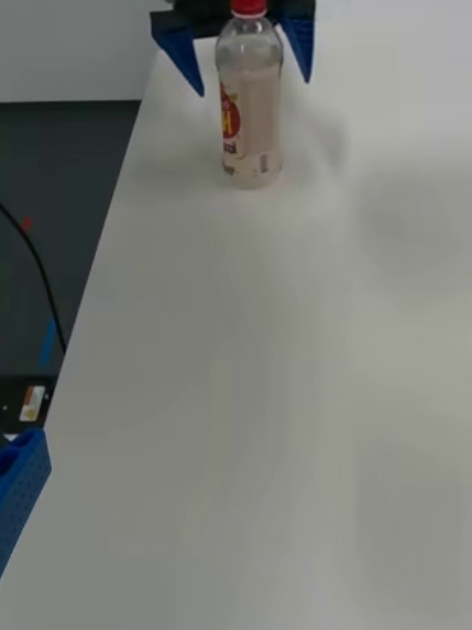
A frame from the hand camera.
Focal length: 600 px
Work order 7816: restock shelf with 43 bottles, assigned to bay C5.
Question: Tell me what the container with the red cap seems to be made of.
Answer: It seems to be made of clear plastic.

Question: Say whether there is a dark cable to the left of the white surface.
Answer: Yes, there is.

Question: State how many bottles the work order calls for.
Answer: The work order calls for 43 bottles.

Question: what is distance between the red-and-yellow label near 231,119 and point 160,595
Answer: Around 15.0 inches.

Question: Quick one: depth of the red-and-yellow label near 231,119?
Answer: The red-and-yellow label near 231,119 sits about 20.9 inches away.

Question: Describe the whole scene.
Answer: A bottle with a red cap and a pale pinkish body stands near the far end of a long white surface, with blue-tipped gripper fingers around its top. Another blue piece shows at the left edge. A dark floor with a black cable is visible to the left.

